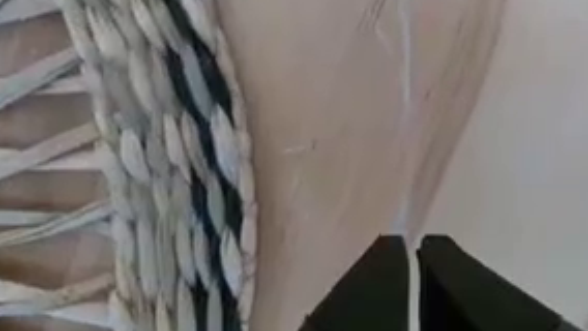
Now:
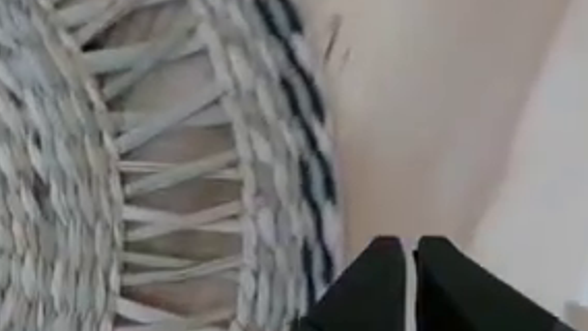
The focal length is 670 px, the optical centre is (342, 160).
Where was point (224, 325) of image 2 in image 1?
[103, 298]
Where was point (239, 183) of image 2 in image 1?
[88, 96]
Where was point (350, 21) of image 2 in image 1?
out of view
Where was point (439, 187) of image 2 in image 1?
[389, 65]
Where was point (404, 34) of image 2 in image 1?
out of view
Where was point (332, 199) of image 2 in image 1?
[224, 104]
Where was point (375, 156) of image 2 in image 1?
[282, 29]
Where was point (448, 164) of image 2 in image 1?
[399, 27]
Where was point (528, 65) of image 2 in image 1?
out of view
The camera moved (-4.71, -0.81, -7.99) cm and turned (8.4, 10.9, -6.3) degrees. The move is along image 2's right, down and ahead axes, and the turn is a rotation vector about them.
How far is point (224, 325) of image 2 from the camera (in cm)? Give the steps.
Same point in image 1: (103, 298)
Lens distortion: small
Without the rotation = (103, 298) rotated by (-8.4, -10.9, 6.3) degrees = (-90, 385)
Shift in x = -90 - 224 = -314 px
Pixels from centre = -90 - 342 = -432 px
Depth = (focal length * move right - pixels from centre * move ahead) / shift = (670 * (-4.71) - (-432) * (-7.99)) / (-314) = (-3155.7 - 3451.68) / (-314) = -6607.38 / (-314) = 21.0 cm
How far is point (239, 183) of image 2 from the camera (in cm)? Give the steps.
Same point in image 1: (88, 96)
Lens distortion: small
Without the rotation = (88, 96) rotated by (-8.4, -10.9, 6.3) degrees = (-65, 156)
Shift in x = -65 - 239 = -304 px
Pixels from centre = -65 - 342 = -407 px
Depth = (focal length * move right - pixels from centre * move ahead) / shift = (670 * (-4.71) - (-407) * (-7.99)) / (-304) = (-3155.7 - 3251.93) / (-304) = -6407.63 / (-304) = 21.1 cm
